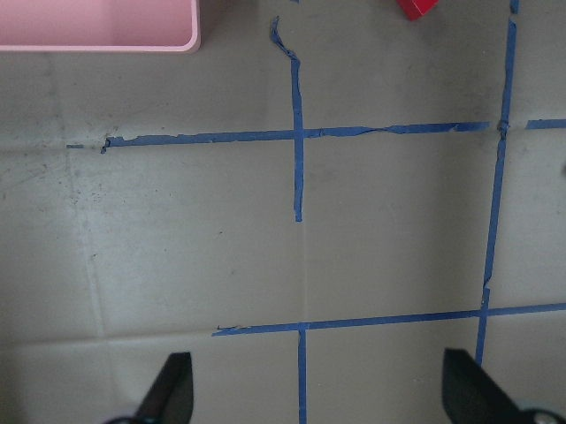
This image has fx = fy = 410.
Camera distance of the spot at 353,190? Tell me briefly.
Answer:
In camera coordinates, the spot at 353,190 has a depth of 480 millimetres.
I want to know how far the spot at 141,203 is from the camera. Tell me briefly.
Answer:
From where the picture was taken, the spot at 141,203 is about 465 millimetres away.
Roughly how far is the spot at 279,138 from the spot at 227,177 in the actual scene? Tell me briefly.
Answer:
Going straight from the spot at 279,138 to the spot at 227,177 covers 73 millimetres.
How much distance separates the camera from the spot at 343,21? Tell me briefly.
Answer:
From the viewpoint of this photo, the spot at 343,21 is 433 millimetres away.
How much is the distance from the spot at 119,55 to the spot at 141,203? Tell me briefly.
Answer:
The spot at 119,55 and the spot at 141,203 sit about 159 millimetres from each other.
Estimate how far from the lens the spot at 352,361 is. Tell me briefly.
Answer:
The spot at 352,361 is at a depth of 539 millimetres.
Tell me how far into the scene the spot at 119,55 sits, measured from the camera. Tell me briefly.
Answer:
Seen from the camera, the spot at 119,55 lies at a depth of 425 millimetres.
Tell me the distance from the viewpoint to the spot at 227,177. Tell me briefly.
Answer:
The range from the camera to the spot at 227,177 is 465 millimetres.
